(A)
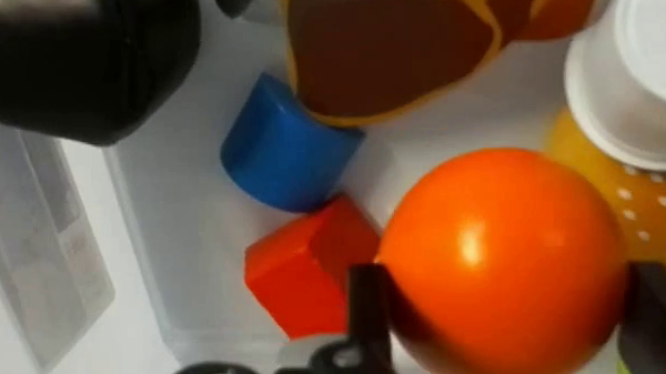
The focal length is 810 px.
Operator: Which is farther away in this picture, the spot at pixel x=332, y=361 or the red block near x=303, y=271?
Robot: the red block near x=303, y=271
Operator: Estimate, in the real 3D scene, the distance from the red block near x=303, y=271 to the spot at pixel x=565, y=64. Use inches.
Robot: about 3.6 inches
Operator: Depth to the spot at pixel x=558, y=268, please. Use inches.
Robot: about 6.0 inches
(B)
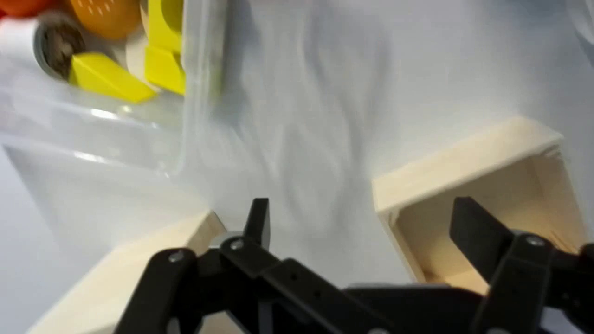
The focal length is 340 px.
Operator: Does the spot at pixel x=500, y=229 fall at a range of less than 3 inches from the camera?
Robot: nope
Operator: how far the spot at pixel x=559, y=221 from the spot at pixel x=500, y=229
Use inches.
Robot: about 8.7 inches
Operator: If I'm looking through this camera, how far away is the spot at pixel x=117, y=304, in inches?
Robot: about 9.7 inches
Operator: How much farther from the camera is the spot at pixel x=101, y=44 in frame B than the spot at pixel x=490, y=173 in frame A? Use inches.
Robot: 5.3 inches
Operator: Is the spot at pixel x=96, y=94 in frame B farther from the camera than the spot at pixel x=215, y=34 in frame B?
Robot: yep
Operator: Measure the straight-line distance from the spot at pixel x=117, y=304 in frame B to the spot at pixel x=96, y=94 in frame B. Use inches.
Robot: about 7.5 inches
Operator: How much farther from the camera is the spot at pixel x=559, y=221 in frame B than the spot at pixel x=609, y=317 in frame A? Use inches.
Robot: 5.2 inches
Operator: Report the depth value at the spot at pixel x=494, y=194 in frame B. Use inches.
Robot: about 11.7 inches
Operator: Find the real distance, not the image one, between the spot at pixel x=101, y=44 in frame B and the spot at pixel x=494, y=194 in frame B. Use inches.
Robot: about 14.5 inches
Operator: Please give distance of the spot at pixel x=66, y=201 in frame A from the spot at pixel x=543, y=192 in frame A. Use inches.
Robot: about 6.2 inches
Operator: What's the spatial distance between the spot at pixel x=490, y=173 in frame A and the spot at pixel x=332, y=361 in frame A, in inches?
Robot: about 2.3 inches
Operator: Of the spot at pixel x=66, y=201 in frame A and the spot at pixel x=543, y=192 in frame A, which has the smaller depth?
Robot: the spot at pixel x=543, y=192 in frame A
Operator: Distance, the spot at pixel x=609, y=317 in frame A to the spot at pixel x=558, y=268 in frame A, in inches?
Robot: about 0.7 inches
